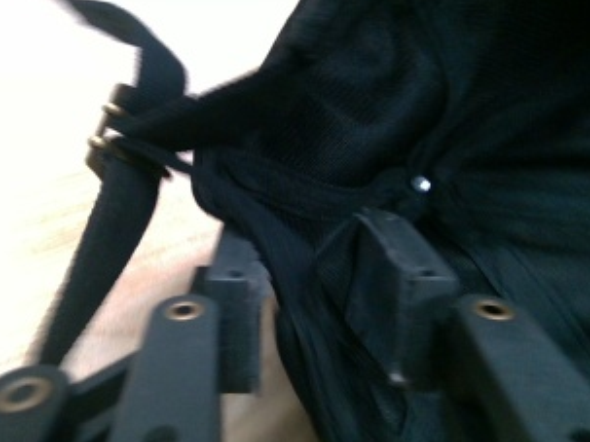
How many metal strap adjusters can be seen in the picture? One
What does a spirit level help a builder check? A spirit level helps a builder check whether a surface is perfectly horizontal or vertical.
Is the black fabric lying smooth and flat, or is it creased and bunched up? The black fabric is creased and bunched up.
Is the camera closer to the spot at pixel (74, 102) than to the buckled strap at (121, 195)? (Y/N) N.
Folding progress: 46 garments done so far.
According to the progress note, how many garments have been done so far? The note says 46 garments have been done so far.
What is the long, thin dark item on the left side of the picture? It is a black strap with a metal adjuster on it.
